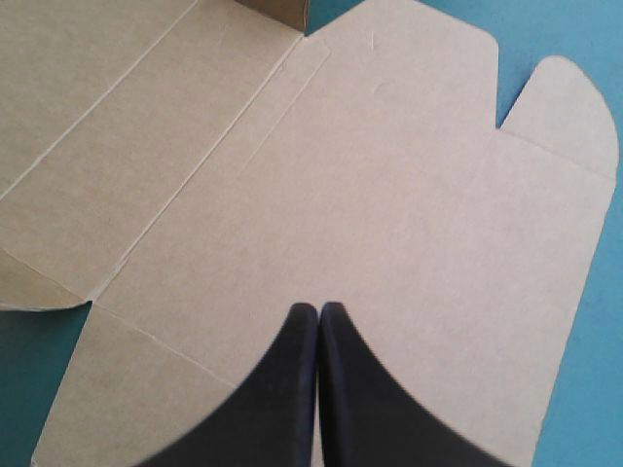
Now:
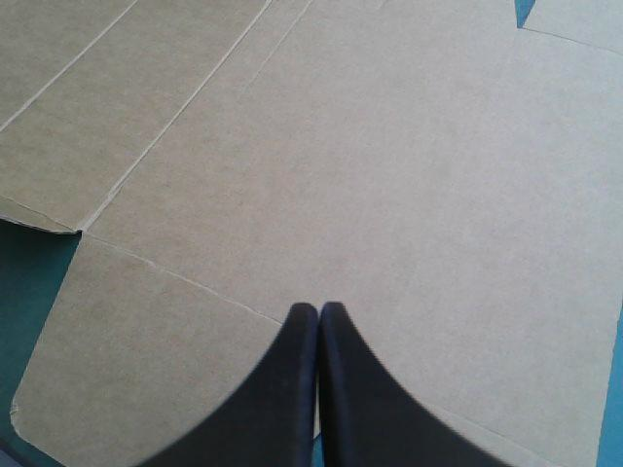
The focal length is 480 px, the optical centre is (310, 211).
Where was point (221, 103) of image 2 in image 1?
[223, 178]
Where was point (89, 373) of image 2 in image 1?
[97, 440]
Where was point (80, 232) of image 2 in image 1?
[90, 302]
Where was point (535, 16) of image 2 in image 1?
[512, 118]
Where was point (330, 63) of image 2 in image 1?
[325, 145]
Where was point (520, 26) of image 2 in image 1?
[498, 127]
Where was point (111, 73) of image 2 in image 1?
[120, 134]
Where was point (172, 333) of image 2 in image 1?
[171, 407]
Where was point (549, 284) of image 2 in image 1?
[489, 383]
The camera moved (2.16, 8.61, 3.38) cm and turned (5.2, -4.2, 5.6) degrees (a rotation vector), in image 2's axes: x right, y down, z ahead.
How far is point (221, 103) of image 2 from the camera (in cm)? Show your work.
In image 1: (223, 178)
Lens distortion: small
Without the rotation = (223, 178) rotated by (-5.2, 4.2, -5.6) degrees = (258, 229)
Disparity in y = 229 - 103 = 126 px
Pixels from centre = 229 - 211 = 18 px
Depth = (focal length × move down - pixels from centre × move ahead) / disparity = (480 × 8.61 - 18 × 3.38) / 126 = (4132.8 - 60.84) / 126 = 4071.96 / 126 = 32.3 cm
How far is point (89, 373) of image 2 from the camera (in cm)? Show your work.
In image 1: (97, 440)
Lens distortion: small
Without the rotation = (97, 440) rotated by (-5.2, 4.2, -5.6) degrees = (154, 507)
Disparity in y = 507 - 373 = 134 px
Pixels from centre = 507 - 211 = 296 px
Depth = (focal length × move down - pixels from centre × move ahead) / disparity = (480 × 8.61 - 296 × 3.38) / 134 = (4132.8 - 1000.48) / 134 = 3132.32 / 134 = 23.4 cm
